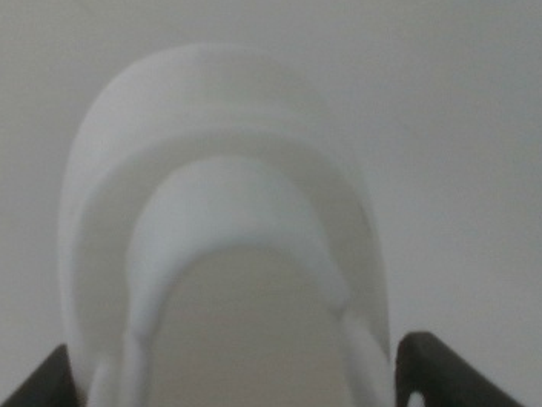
The shoe at (224, 249) is at a depth of 21.4cm.
A string stretched from the shoe at (224, 249) to the spot at pixel (2, 350) would measure 8.4cm.
The segment joining the spot at pixel (34, 274) and the spot at pixel (315, 13) has a length of 12.5cm.
The segment joining the spot at pixel (129, 295) and the spot at pixel (452, 85) has a length of 12.8cm.
